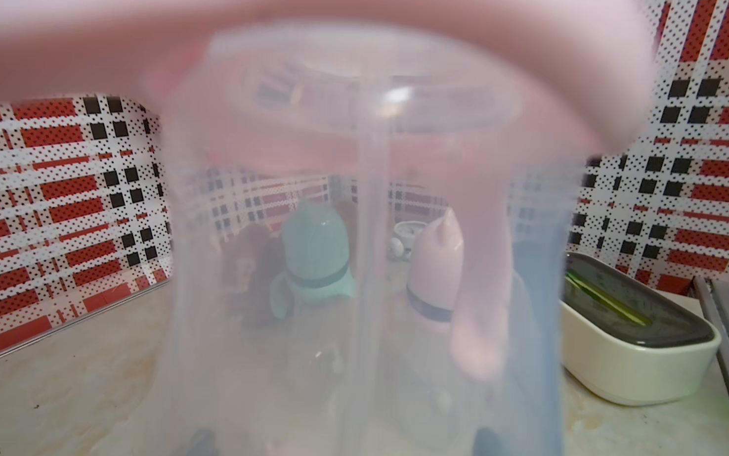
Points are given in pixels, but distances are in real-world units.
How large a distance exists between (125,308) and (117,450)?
26.0 centimetres

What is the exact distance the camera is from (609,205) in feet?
1.99

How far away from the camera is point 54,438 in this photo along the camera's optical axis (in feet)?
0.93

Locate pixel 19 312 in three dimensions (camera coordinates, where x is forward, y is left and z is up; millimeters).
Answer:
(438, 499, -114)

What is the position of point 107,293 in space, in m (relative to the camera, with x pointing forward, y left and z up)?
(0.531, 0.439, -0.105)

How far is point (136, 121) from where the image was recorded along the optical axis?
530 mm

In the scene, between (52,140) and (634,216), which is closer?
(52,140)

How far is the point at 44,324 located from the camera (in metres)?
0.46

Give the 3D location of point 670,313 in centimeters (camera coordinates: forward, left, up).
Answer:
(36.4, -31.6, -8.4)

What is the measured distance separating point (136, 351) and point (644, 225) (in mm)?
789

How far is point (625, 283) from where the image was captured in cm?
41.6

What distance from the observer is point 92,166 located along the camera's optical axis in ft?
1.60

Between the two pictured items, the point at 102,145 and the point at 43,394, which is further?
the point at 102,145

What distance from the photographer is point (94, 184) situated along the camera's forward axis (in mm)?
493

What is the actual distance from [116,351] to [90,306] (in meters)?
0.18

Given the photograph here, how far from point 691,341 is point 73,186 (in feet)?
2.50

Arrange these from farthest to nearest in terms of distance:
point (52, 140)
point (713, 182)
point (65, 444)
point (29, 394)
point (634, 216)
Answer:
point (634, 216)
point (713, 182)
point (52, 140)
point (29, 394)
point (65, 444)

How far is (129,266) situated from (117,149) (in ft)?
0.61

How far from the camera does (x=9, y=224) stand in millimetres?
417

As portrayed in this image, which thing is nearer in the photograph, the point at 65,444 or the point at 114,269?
the point at 65,444

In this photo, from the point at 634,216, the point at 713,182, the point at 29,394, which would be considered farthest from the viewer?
the point at 634,216

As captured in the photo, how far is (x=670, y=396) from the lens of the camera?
1.067ft
